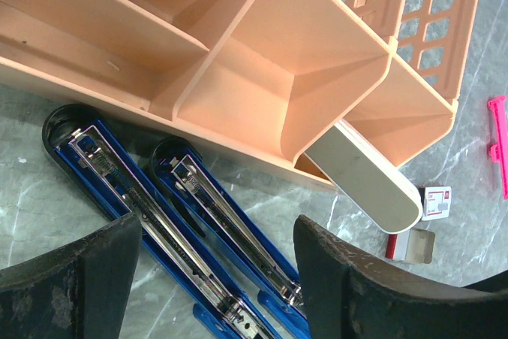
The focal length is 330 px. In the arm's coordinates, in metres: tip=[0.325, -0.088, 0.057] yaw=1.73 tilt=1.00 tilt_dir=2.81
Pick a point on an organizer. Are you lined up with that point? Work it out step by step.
Organizer: at (239, 74)
Going straight down, the gripper lands at: (181, 211)
Error right in the picture ≈ 0.030 m
Error up in the picture ≈ 0.076 m
Picture right, in the arm's axes = (cos(yaw), sin(yaw)) = (cos(1.73), sin(1.73)) = (-0.159, 0.987)
Picture up, in the arm's axes = (-sin(yaw), cos(yaw)) = (-0.987, -0.159)
Move = error right × picture right + error up × picture up = 0.030 × (-0.159, 0.987) + 0.076 × (-0.987, -0.159) = (-0.080, 0.018) m
New position = tip + move = (0.325, -0.088) + (-0.080, 0.018) = (0.245, -0.070) m
Length of the move = √((-0.080)² + 0.018²) = 0.082 m
Lined up (within 0.02 m)? 0.082 ≥ 0.02, so no
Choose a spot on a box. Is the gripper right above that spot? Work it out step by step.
Box: at (436, 195)
Going straight down, the gripper lands at: (181, 211)
Error right in the picture ≈ 0.330 m
Error up in the picture ≈ -0.005 m (as if seen from straight overhead; perspective puts the point's pixel above the landing spot)
Picture right, in the arm's axes = (cos(yaw), sin(yaw)) = (cos(1.73), sin(1.73)) = (-0.159, 0.987)
Picture up, in the arm's axes = (-sin(yaw), cos(yaw)) = (-0.987, -0.159)
Move = error right × picture right + error up × picture up = 0.330 × (-0.159, 0.987) + (-0.005) × (-0.987, -0.159) = (-0.048, 0.327) m
New position = tip + move = (0.325, -0.088) + (-0.048, 0.327) = (0.277, 0.239) m
Length of the move = √((-0.048)² + 0.327²) = 0.331 m
Lined up (within 0.02 m)? 0.331 ≥ 0.02, so no
